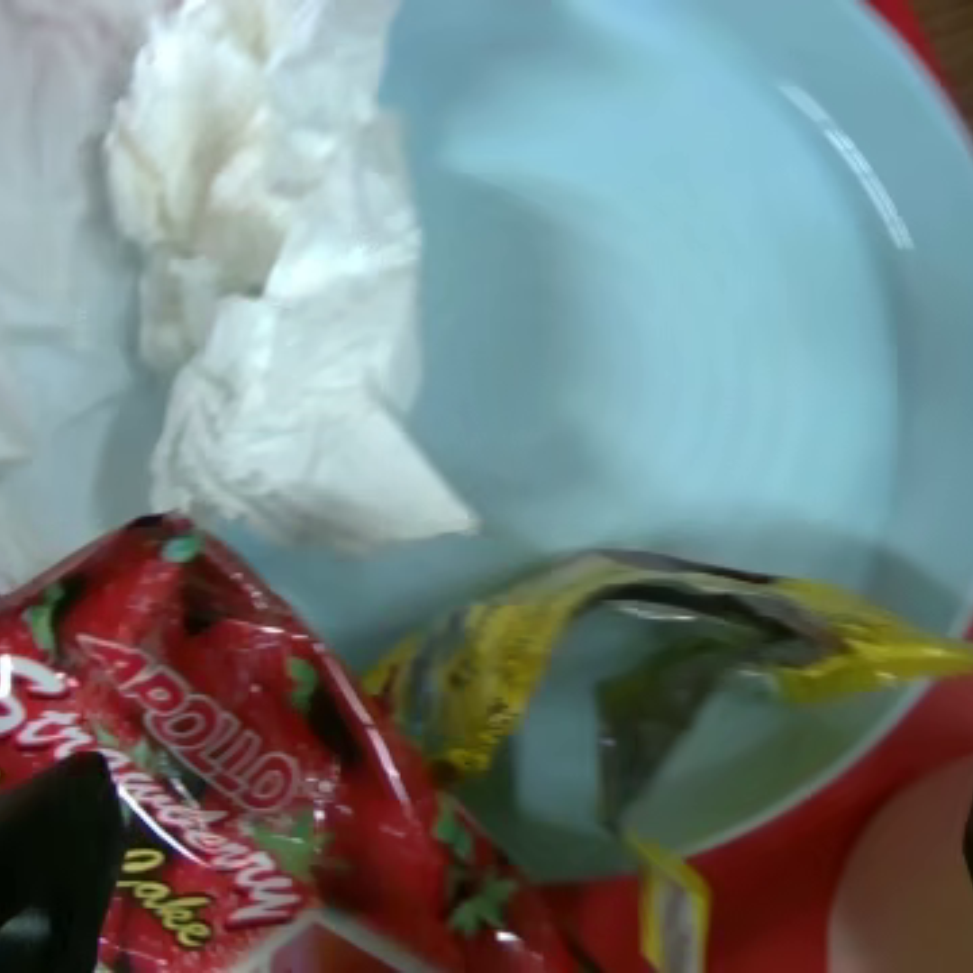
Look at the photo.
Question: Assuming the red wrapper at (147,660) does not move, does the gripper need to slide leftward to line up with it?
Answer: yes

Question: Which way must the white tissue at (255,144) move to be centred horizontally in the photo, right or left?
Answer: right

Question: Up or down in the image: which way must the red wrapper at (147,660) move to reach the white tissue at (255,144)?
Answer: up

